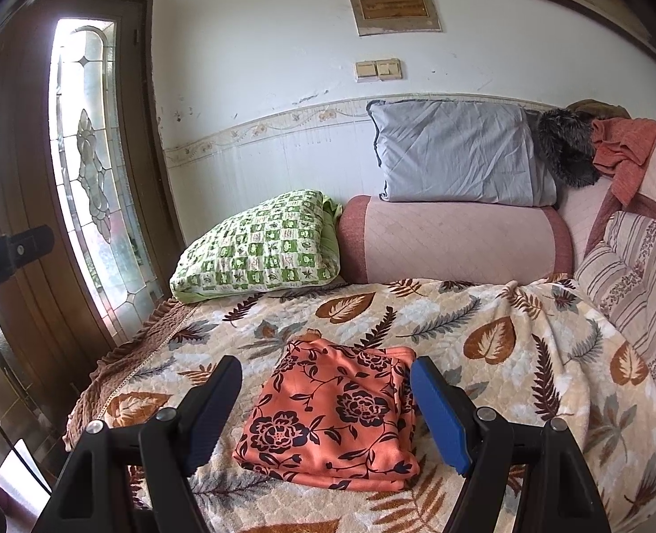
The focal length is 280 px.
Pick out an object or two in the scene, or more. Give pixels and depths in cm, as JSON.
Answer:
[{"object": "orange floral cloth", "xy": [332, 414], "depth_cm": 32.1}, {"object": "blanket", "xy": [474, 325], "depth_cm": 53.6}]

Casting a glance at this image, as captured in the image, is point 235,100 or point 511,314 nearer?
point 511,314

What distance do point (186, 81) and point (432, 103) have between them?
43.70 inches

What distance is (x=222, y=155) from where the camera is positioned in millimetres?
1115

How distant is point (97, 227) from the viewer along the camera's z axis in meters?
0.796

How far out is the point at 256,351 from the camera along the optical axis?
55.6 cm

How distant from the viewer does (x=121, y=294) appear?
0.914 metres

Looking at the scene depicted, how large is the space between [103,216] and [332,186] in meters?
0.951

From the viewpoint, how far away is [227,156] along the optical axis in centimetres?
110.9

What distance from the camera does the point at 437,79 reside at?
0.776 m

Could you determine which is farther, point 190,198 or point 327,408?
point 190,198

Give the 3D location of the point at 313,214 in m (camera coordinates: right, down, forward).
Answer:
(-0.042, -0.158, 0.827)

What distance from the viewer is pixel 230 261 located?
2.408ft

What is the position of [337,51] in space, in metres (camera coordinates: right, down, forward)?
(0.038, -0.837, 0.822)

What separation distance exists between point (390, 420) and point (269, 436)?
15.9 centimetres

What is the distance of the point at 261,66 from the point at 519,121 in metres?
1.010

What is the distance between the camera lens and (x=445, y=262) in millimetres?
737

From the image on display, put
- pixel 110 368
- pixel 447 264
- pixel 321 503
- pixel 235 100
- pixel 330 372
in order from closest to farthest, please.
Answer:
pixel 321 503, pixel 330 372, pixel 110 368, pixel 447 264, pixel 235 100
